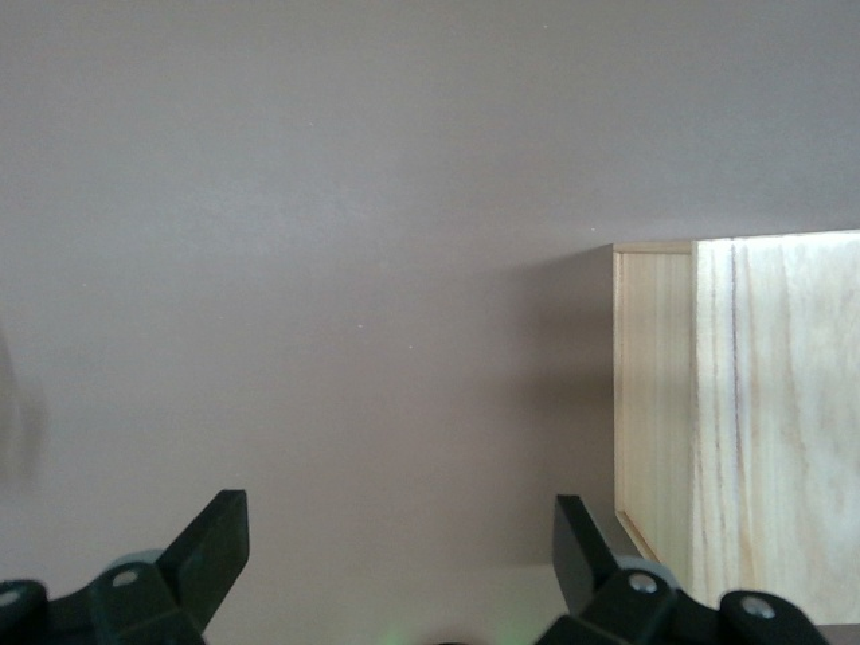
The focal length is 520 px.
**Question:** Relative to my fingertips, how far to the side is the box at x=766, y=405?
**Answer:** right: 28.5 cm

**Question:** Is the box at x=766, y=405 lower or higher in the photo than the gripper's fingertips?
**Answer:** higher

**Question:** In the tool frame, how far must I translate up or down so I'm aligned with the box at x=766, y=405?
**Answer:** down: 2.5 cm

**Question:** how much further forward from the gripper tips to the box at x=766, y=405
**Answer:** 26.3 cm

